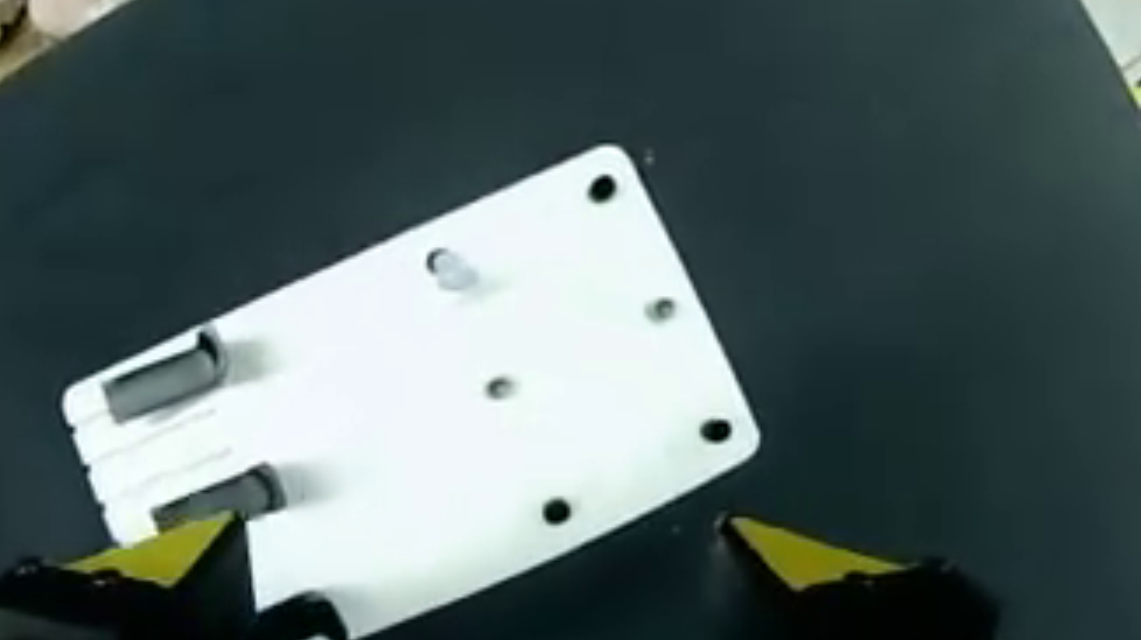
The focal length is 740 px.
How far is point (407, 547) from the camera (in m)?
0.307
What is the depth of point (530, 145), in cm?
35.0
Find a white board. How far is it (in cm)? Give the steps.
Position in the image: (474, 414)
Opposite edges: (340, 265), (482, 588)
Size in pixels = sqrt((482 - 340)^2 + (588 - 265)^2) = 353 px
Real size: about 16.0 cm
Distance = focal length * real size / size in pixels = 740 * 16.0 / 353 = 33.5 cm
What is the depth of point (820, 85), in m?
0.358
